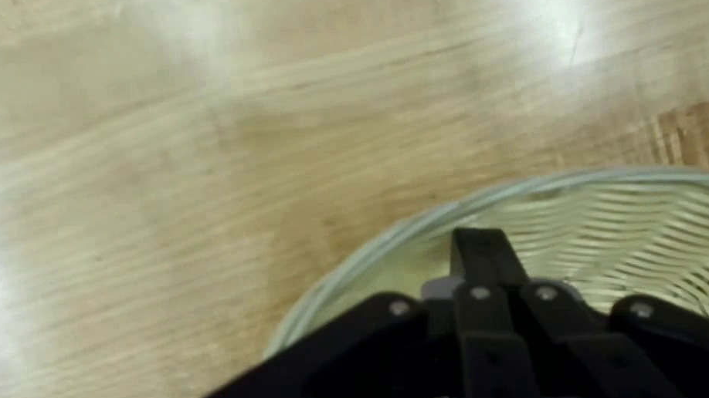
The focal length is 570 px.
Prompt: Calculate the distance from the spot at <490, 91> to the spot at <588, 8>. Report lengths in m. Leave out the unit.
Response: 0.047

Prompt: What distance is the spot at <490, 91> from the camera at? Report lengths in m. Leave out the unit.
Response: 0.207

Prompt: How far back from the lens is the spot at <449, 117>? Report lengths in m. Leave out the unit.
Response: 0.207

